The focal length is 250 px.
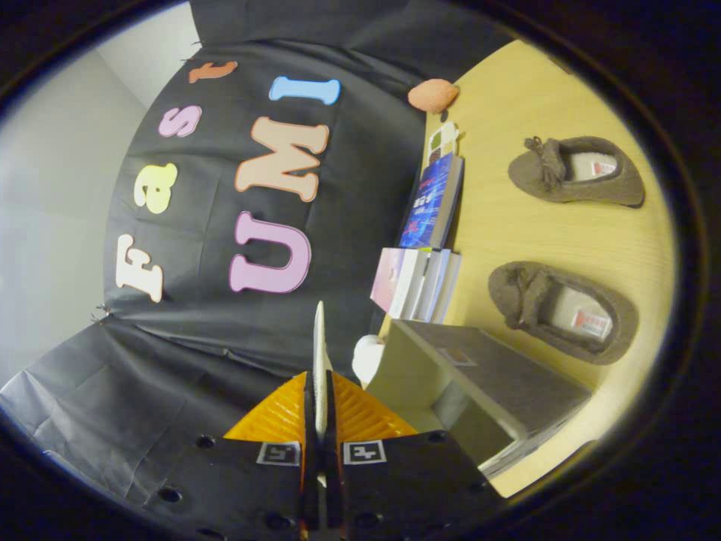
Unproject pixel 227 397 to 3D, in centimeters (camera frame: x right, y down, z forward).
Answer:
(-43.7, 49.9, 64.4)

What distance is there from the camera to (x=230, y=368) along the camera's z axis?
78.6 cm

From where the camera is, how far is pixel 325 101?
784 millimetres

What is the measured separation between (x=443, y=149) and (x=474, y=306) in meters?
0.496

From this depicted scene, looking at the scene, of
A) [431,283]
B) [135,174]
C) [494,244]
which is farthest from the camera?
[135,174]

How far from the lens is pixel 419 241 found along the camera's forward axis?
1.784ft

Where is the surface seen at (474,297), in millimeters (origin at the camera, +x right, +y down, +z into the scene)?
(208, 52, 411)

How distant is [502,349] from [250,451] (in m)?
0.314

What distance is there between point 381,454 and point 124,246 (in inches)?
49.32

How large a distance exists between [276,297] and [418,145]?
36.10 inches

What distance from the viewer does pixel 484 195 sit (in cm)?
42.9

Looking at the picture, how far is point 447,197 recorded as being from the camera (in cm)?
50.0

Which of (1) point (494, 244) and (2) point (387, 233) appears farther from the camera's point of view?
(2) point (387, 233)

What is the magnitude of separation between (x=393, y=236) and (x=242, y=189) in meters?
0.610

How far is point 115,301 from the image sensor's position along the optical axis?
0.738 m

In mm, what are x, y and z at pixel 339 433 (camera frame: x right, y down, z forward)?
(-5, 67, 70)

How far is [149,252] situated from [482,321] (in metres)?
1.166

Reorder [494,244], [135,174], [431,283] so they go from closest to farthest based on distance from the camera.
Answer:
[494,244]
[431,283]
[135,174]

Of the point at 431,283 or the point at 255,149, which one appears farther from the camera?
the point at 255,149

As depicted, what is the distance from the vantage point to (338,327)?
0.975 meters

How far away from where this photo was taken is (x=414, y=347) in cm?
33.7

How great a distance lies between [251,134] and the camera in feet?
2.478

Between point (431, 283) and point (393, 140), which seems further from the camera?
point (393, 140)
